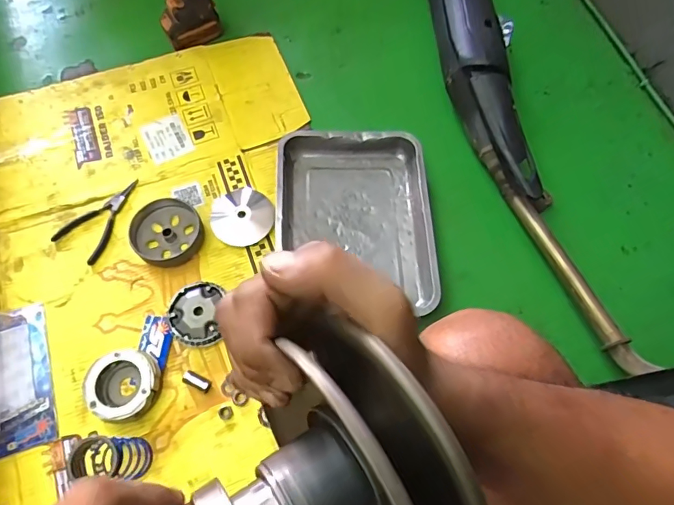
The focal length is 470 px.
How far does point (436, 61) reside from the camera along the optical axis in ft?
3.235

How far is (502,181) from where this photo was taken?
847 mm

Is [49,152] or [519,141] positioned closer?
[519,141]

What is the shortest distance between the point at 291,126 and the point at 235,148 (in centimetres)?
11.9

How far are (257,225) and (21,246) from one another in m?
0.418

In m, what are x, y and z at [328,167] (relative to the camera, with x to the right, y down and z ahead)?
(-0.016, -0.160, 0.880)

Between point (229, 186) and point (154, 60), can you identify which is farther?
point (154, 60)

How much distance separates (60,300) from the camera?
780mm

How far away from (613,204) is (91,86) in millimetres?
1101

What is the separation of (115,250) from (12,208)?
223 millimetres

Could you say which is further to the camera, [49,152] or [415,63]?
[415,63]

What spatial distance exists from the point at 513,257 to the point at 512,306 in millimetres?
87

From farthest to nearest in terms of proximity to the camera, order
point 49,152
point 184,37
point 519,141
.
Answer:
point 184,37, point 49,152, point 519,141

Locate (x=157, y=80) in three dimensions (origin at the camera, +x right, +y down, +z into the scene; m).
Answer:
(-0.380, -0.366, 0.987)

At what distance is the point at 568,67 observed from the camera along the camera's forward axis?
1065mm

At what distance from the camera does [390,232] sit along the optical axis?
2.756 feet

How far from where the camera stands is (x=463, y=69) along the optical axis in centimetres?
87.4

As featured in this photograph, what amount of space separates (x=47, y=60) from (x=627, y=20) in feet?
4.238

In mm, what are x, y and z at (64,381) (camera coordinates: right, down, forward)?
(-422, 199, 721)

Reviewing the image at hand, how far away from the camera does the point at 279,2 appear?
3.848ft

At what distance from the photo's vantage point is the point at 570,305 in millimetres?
768

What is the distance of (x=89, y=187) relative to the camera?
34.37 inches

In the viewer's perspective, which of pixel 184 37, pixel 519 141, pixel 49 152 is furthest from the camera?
pixel 184 37
